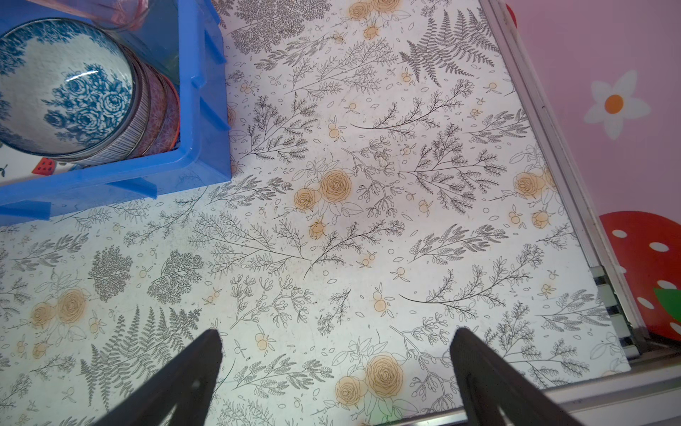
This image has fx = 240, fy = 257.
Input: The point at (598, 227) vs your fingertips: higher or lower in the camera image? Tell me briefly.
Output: In the camera image, the point at (598, 227) appears higher than the fingertips.
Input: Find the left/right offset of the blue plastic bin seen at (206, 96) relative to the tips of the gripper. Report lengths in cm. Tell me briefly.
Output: Something like 14 cm to the left.
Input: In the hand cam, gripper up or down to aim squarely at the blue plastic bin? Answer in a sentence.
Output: Go up.
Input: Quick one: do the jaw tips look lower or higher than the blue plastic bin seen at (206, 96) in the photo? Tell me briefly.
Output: The jaw tips are lower in the photo.
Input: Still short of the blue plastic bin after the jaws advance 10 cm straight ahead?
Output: yep
